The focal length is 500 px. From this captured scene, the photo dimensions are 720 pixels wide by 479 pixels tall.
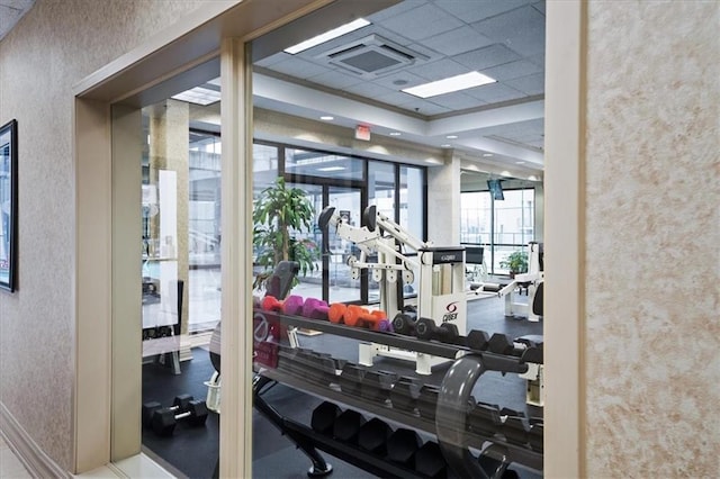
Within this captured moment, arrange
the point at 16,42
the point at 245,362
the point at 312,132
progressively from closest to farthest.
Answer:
the point at 245,362 → the point at 16,42 → the point at 312,132

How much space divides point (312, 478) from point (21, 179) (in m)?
2.53

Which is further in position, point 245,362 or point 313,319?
point 313,319

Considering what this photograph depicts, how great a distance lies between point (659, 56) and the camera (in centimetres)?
69

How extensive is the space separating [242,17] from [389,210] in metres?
4.22

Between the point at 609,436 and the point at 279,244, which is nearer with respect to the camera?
the point at 609,436

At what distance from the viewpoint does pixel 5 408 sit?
3.38 m

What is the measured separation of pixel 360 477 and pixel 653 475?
2381 millimetres

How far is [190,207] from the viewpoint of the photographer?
2.51m

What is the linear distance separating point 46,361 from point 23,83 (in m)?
1.70

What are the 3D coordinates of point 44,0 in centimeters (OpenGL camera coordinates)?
(-176, 133, -278)

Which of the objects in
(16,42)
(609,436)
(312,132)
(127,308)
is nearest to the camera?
(609,436)

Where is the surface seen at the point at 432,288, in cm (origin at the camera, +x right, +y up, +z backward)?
(74, -50, -511)

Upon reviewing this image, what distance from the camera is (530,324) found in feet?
4.66

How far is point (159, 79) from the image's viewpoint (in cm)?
215

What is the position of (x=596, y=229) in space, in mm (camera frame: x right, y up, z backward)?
(356, 14, -750)

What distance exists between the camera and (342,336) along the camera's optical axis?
12.1 ft

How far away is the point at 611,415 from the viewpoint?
0.74m

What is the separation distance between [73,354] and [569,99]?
2.50 meters

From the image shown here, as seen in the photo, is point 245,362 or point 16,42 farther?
point 16,42

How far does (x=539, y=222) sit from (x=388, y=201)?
5.02 meters

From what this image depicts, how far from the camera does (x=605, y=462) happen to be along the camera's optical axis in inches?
29.5

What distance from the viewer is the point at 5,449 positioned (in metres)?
3.21
